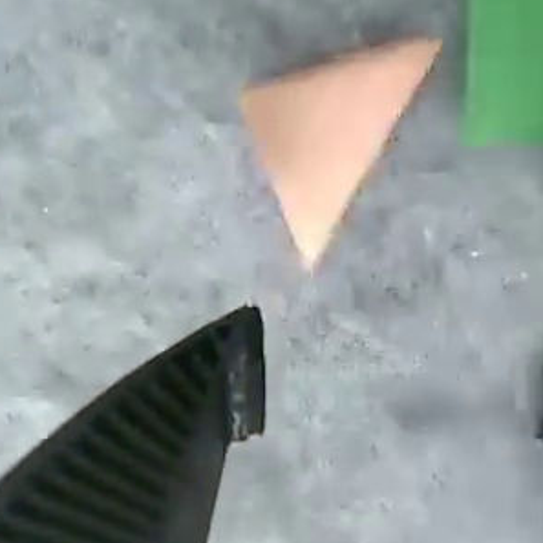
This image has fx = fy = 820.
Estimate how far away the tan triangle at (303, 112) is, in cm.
14.1
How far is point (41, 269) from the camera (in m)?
0.161
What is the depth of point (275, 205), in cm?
15.2
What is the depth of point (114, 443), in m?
0.099
